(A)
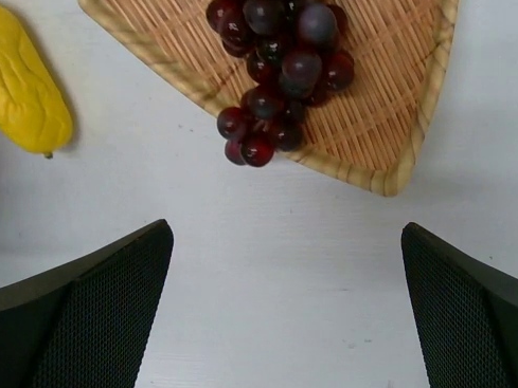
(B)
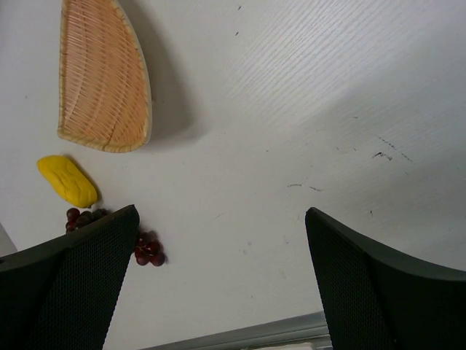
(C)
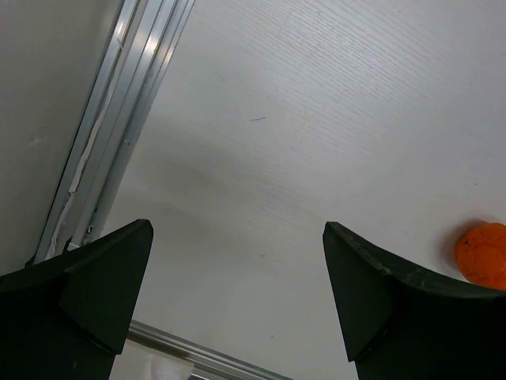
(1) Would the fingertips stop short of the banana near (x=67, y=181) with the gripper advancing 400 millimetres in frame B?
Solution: No.
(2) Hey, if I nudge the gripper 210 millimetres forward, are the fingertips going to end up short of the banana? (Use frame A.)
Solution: No.
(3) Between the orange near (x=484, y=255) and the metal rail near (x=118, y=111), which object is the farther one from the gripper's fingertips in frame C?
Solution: The orange.
